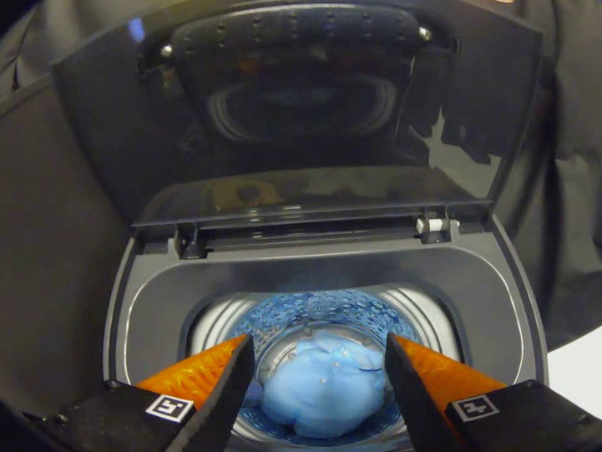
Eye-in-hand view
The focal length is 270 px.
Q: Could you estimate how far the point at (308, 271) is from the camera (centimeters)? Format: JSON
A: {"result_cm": 22.0}
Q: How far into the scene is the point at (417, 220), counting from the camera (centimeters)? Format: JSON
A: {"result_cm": 22.6}
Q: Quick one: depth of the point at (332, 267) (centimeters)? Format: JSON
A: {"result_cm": 21.7}
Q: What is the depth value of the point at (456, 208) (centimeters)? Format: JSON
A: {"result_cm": 22.7}
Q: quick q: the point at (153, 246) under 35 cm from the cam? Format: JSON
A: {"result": true}
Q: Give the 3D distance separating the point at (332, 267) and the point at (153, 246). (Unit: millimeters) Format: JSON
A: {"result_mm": 171}
